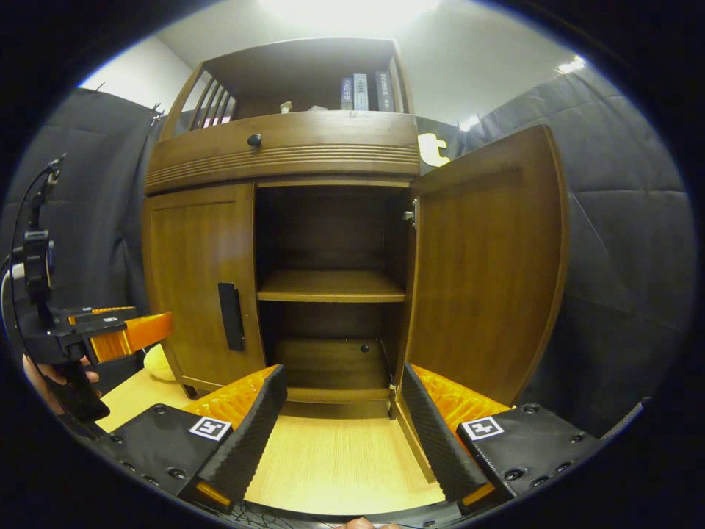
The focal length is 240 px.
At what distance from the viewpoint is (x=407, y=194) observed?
39.3 centimetres

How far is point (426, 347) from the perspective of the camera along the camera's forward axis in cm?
32.5

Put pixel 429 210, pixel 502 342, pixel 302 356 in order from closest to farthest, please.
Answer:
pixel 502 342, pixel 429 210, pixel 302 356

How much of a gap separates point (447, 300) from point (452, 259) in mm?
58

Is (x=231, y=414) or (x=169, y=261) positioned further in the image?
(x=169, y=261)

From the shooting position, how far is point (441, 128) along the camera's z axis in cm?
108.2

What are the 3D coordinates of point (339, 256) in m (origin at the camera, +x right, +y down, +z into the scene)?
(-0.041, -0.030, 0.744)

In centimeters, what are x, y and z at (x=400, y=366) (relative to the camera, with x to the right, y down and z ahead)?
(9.8, 22.9, 42.3)

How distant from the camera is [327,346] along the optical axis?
0.723 meters

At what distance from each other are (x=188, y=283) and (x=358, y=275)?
39.7cm

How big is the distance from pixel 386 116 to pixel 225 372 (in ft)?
2.125

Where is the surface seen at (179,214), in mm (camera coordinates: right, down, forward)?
(-317, -106, 339)

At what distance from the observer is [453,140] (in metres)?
1.093

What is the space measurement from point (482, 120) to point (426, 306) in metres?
1.265

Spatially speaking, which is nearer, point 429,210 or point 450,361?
point 450,361

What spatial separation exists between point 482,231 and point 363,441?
54.3cm

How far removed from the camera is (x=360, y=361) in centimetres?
62.6

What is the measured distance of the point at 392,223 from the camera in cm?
56.5

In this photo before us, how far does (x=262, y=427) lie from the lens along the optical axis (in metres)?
0.082

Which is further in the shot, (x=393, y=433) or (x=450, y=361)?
(x=393, y=433)

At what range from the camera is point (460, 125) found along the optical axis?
42.33 inches

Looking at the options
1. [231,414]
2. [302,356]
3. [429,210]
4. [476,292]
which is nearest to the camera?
[231,414]
